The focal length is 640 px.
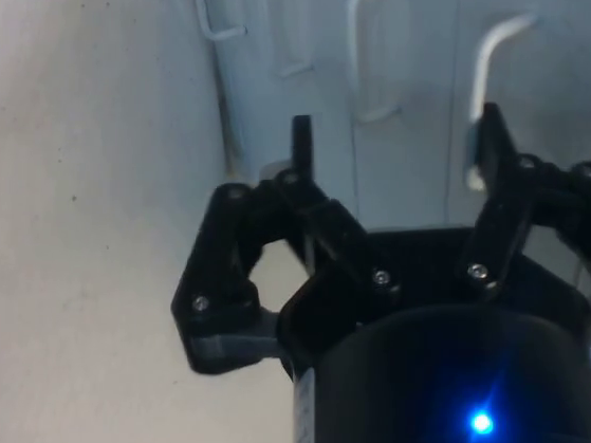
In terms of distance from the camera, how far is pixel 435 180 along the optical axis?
32.3 centimetres

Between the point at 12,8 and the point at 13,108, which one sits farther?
the point at 13,108

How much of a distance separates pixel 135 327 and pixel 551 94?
0.434m

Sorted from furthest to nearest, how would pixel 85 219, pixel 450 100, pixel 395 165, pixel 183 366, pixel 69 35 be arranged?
1. pixel 183 366
2. pixel 85 219
3. pixel 69 35
4. pixel 395 165
5. pixel 450 100

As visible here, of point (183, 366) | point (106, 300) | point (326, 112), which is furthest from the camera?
point (183, 366)

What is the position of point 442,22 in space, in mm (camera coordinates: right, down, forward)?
(61, -83, 269)

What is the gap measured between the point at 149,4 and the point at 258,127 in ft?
0.363

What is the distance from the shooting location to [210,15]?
17.42 inches

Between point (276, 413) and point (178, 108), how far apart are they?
41.4 cm

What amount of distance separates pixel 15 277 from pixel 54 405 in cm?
14.2

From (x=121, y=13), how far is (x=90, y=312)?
0.245 meters

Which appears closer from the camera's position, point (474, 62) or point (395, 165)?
point (474, 62)

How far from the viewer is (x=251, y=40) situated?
42.8 cm

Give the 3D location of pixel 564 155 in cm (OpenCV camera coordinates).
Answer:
(10.3, -2.5, 24.7)

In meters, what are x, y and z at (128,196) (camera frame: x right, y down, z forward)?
(-0.130, -0.020, 0.506)

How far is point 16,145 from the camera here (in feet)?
1.447

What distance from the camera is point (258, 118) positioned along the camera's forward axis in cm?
46.9

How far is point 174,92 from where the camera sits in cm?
48.3

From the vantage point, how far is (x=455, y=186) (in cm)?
31.2

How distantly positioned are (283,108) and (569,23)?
0.230 m

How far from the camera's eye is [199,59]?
47.9 cm

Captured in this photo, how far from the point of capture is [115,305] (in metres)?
0.551
